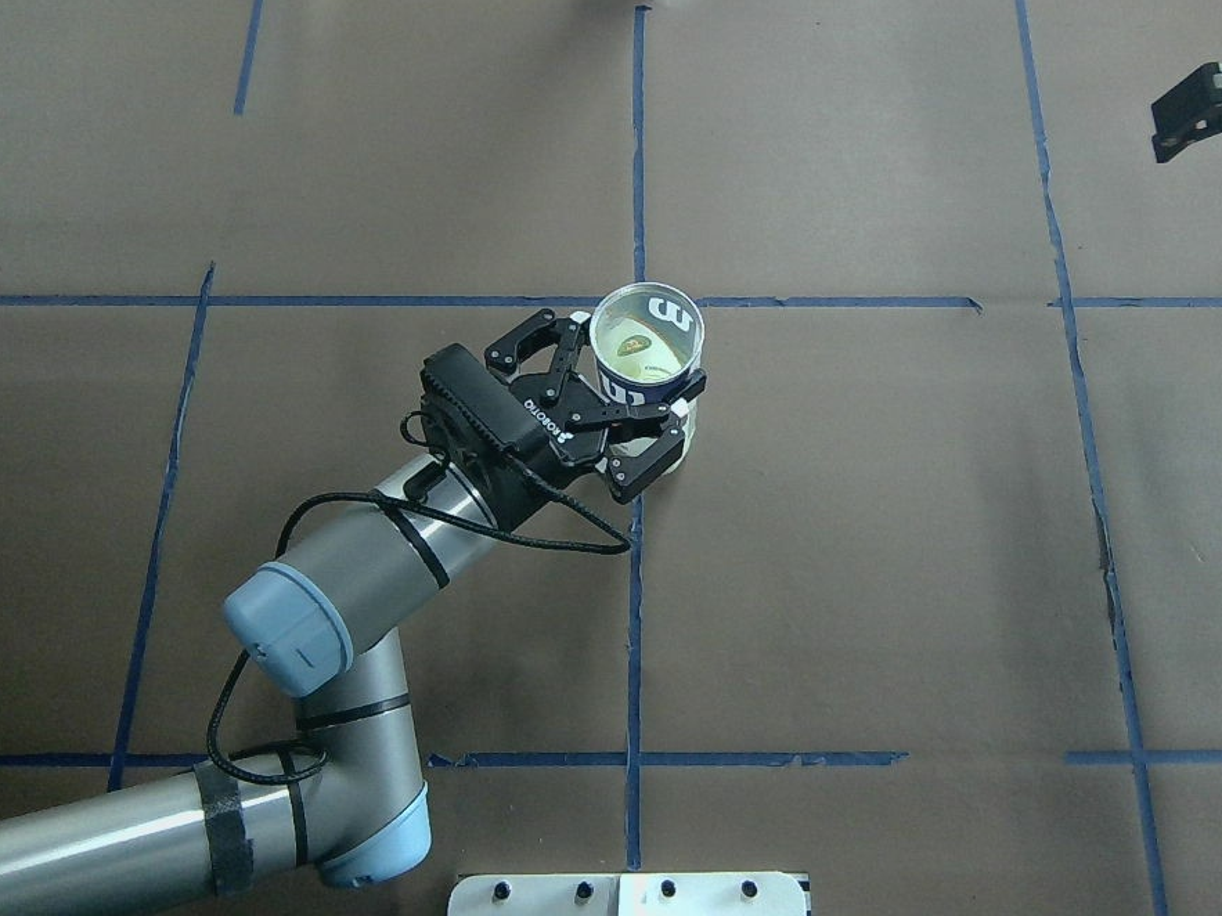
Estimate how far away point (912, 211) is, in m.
0.94
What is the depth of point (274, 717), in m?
0.76
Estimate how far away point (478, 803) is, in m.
0.74
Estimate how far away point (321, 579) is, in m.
0.55
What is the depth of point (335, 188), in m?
0.94
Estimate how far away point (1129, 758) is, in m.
0.76
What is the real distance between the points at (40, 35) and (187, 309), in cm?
36.7
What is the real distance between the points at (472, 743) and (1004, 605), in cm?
44.5
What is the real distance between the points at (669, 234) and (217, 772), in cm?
58.4
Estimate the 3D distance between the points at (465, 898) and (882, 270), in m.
0.64
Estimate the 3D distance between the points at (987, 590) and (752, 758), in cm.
23.9
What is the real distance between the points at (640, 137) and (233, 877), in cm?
71.3
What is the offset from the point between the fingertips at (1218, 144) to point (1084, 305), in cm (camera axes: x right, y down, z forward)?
-1.8, 9.7, 18.3
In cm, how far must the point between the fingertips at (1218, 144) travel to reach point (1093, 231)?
21.7
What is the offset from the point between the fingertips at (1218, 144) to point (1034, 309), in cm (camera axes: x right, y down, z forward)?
-6.4, 10.1, 18.5
